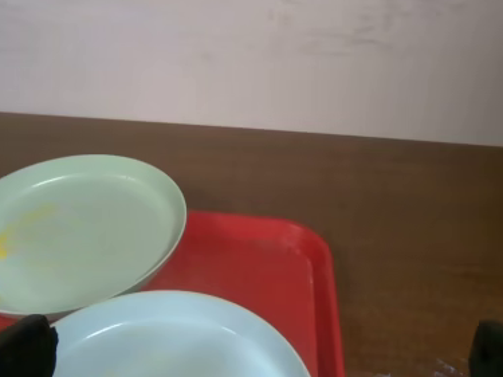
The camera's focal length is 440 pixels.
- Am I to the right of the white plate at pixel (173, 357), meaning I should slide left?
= yes
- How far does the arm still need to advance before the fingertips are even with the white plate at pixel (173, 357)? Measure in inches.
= 5.3
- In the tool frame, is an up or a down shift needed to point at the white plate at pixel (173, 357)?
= down
